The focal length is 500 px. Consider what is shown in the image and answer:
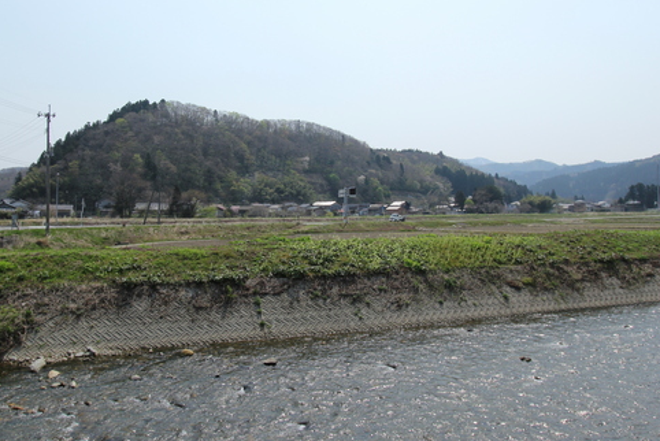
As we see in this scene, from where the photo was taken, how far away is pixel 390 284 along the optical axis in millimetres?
19384

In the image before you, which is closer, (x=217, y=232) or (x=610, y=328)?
(x=610, y=328)

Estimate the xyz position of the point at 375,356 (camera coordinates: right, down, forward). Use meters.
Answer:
(1.24, 3.77, 14.03)

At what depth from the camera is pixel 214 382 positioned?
11825mm

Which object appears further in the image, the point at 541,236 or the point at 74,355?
the point at 541,236

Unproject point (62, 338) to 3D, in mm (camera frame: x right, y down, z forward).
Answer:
(-7783, 3446, 14102)

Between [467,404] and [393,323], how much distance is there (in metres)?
6.98

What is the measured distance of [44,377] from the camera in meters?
12.0

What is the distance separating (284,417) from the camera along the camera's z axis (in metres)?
10.1

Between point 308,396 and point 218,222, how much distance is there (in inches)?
1908

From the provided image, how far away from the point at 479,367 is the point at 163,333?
9.19 m

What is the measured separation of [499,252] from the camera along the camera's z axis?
23452 mm

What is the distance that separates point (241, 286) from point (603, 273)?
17020 mm

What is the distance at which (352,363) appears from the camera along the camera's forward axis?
13.4 metres

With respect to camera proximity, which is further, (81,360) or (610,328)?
(610,328)

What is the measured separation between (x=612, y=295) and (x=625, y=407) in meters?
13.6

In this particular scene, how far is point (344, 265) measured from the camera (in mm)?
19568

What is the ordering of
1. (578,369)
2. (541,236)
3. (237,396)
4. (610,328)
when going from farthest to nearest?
(541,236) > (610,328) > (578,369) > (237,396)

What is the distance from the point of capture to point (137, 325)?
49.8ft

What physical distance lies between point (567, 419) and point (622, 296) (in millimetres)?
15125

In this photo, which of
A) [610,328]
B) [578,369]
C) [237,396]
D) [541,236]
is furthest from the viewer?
[541,236]

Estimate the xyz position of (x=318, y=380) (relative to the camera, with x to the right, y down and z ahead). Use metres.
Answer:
(-0.30, 3.84, 12.13)

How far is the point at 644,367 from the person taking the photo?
13.4 m
